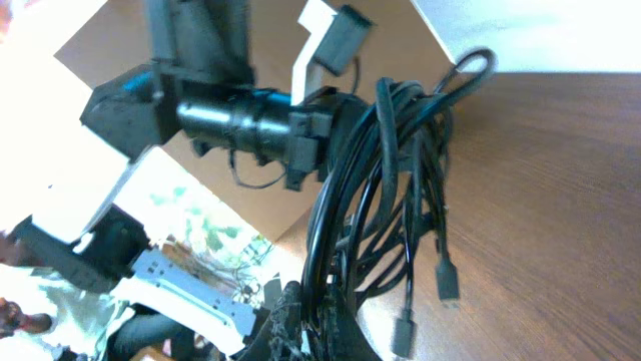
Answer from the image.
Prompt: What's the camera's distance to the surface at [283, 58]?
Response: 90.7 cm

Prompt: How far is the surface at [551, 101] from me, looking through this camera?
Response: 63.9 cm

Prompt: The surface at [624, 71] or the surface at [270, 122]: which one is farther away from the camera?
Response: the surface at [624, 71]

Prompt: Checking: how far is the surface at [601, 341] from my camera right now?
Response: 33.8 cm

